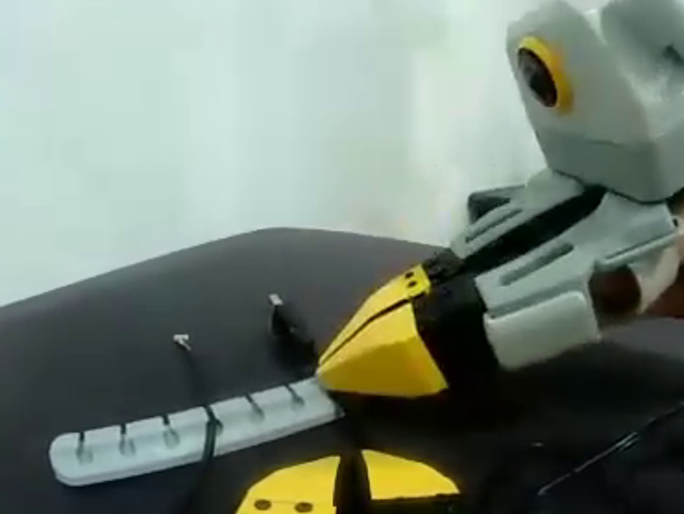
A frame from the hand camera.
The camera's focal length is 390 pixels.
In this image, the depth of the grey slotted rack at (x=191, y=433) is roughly 12.4 cm.
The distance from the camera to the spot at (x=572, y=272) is 9.8 cm.
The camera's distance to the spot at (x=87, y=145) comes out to 29.9 cm.
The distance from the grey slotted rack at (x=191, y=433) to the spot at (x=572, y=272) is 13.7 cm.
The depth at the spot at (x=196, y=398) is 15.6 cm.
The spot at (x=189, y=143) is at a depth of 39.0 cm.
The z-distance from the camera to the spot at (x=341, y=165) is 59.8 cm.
